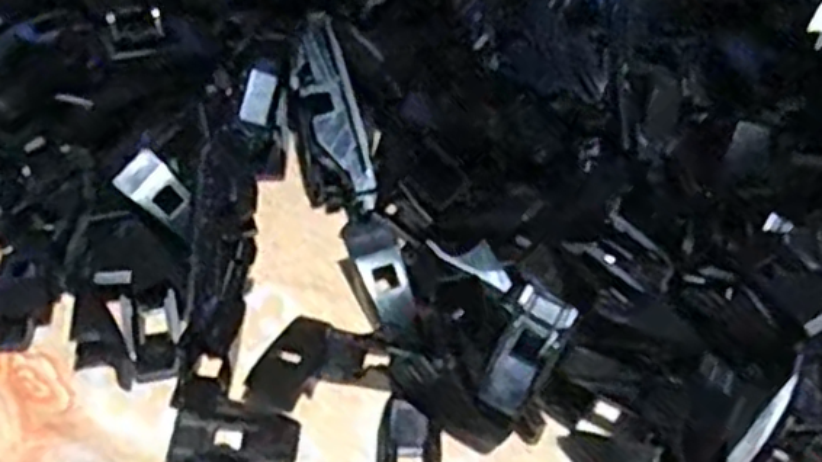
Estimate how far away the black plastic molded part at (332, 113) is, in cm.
33.5
